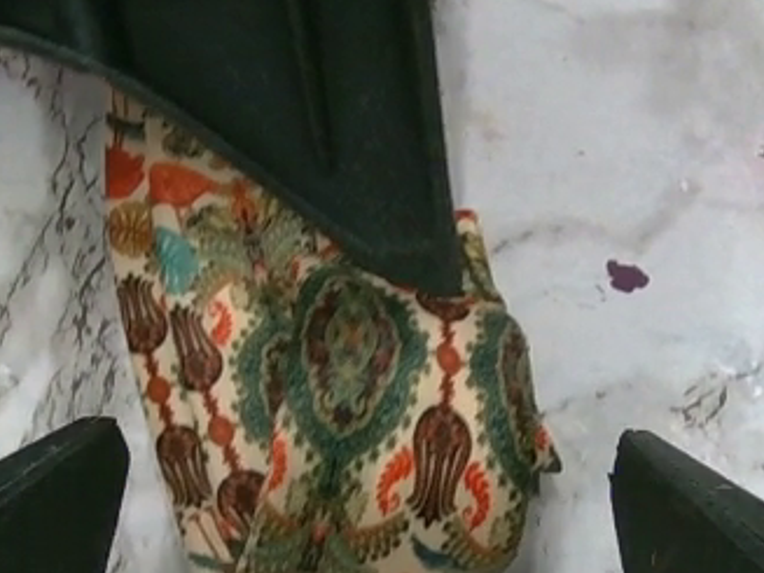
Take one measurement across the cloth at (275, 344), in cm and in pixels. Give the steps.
Real span ≈ 7.4 cm
Endpoints: (139, 379), (494, 288)
Span in the image = √((494 − 139)² + (379 − 288)²) = 366 px
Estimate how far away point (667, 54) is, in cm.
23.1
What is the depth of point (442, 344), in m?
0.164
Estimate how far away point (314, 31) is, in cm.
16.7
